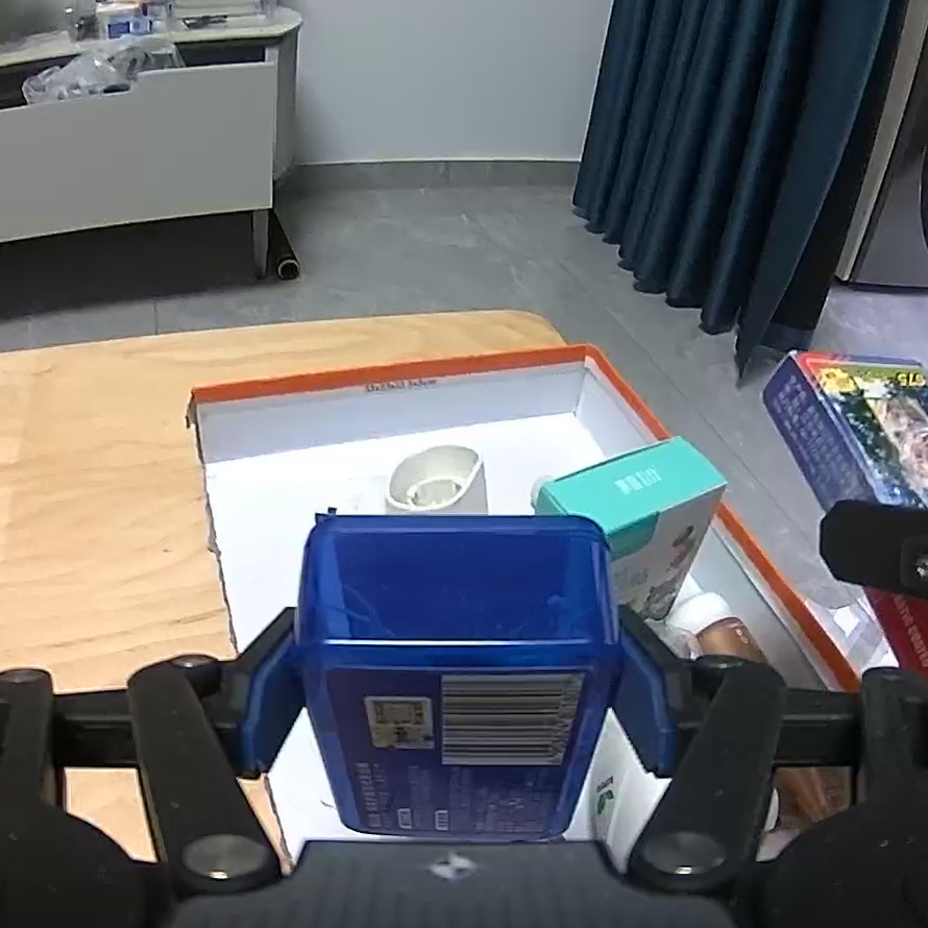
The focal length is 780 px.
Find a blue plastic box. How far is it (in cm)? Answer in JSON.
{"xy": [456, 654], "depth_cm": 12.4}
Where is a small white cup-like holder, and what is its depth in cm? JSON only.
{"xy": [437, 479], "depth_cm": 34.5}
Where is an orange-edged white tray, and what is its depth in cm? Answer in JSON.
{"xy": [607, 388], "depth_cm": 44.4}
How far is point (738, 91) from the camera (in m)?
1.165
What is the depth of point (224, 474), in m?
0.403
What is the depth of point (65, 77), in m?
0.934
